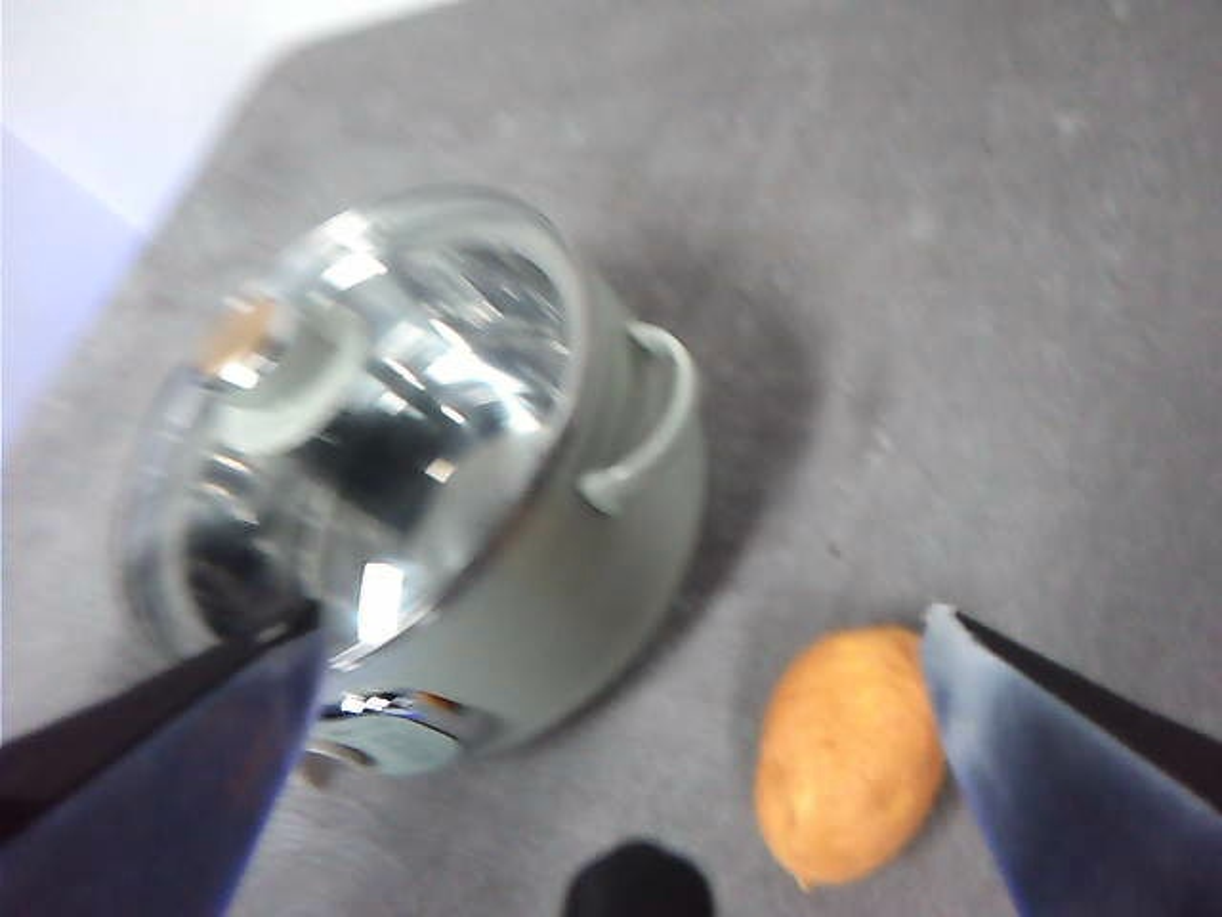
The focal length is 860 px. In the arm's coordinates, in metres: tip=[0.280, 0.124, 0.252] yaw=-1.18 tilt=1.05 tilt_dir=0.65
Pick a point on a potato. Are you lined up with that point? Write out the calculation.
Potato: at (850, 755)
Where the gripper would land if it went straight down: (864, 860)
Error right in the picture ≈ 0.004 m
Error up in the picture ≈ 0.028 m
Picture right, in the arm's axes = (cos(yaw), sin(yaw)) = (cos(-1.18), sin(-1.18)) = (0.381, -0.925)
Picture up, in the arm's axes = (-sin(yaw), cos(yaw)) = (0.925, 0.381)
Move = error right · picture right + error up · picture up = 0.004 · (0.381, -0.925) + 0.028 · (0.925, 0.381) = (0.027, 0.007) m
New position = tip + move = (0.280, 0.124) + (0.027, 0.007) = (0.307, 0.131) m
Distance to move = √(0.027² + 0.007²) = 0.028 m
Lined up (within 0.02 m)? 0.028 ≥ 0.02, so no
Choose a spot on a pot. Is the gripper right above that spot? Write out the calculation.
Pot: at (537, 612)
Where the gripper would land if it went straight down: (864, 860)
Error right in the picture ≈ -0.095 m
Error up in the picture ≈ 0.079 m
Picture right, in the arm's axes = (cos(yaw), sin(yaw)) = (cos(-1.18), sin(-1.18)) = (0.381, -0.925)
Picture up, in the arm's axes = (-sin(yaw), cos(yaw)) = (0.925, 0.381)
Move = error right · picture right + error up · picture up = -0.095 · (0.381, -0.925) + 0.079 · (0.925, 0.381) = (0.037, 0.118) m
New position = tip + move = (0.280, 0.124) + (0.037, 0.118) = (0.317, 0.242) m
Distance to move = √(0.037² + 0.118²) = 0.124 m
Lined up (within 0.02 m)? 0.124 ≥ 0.02, so no
